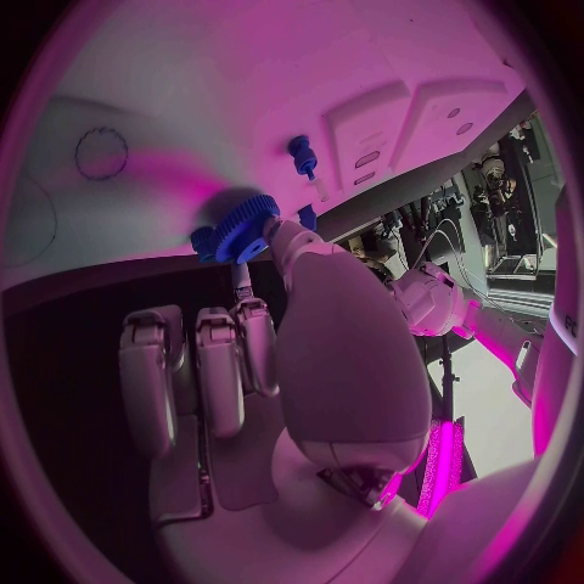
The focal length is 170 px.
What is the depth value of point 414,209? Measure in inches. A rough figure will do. 23 inches.
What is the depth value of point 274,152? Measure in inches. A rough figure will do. 3 inches.
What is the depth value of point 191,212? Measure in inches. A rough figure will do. 4 inches.
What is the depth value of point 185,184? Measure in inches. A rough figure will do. 3 inches.
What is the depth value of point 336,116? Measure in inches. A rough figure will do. 3 inches.
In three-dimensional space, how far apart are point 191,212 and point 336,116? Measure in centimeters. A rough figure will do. 10 centimeters.
